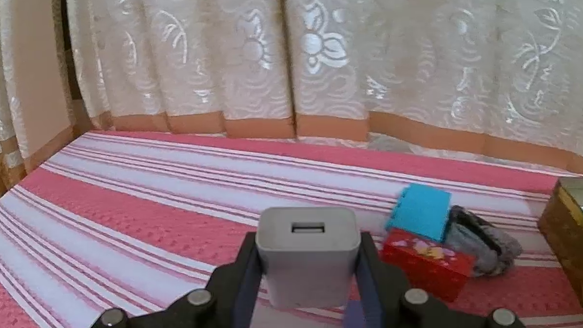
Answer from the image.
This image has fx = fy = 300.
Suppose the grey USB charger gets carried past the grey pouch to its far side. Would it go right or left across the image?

Right

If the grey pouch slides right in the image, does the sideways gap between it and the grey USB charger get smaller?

No

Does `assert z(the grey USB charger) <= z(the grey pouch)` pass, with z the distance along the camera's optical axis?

Yes

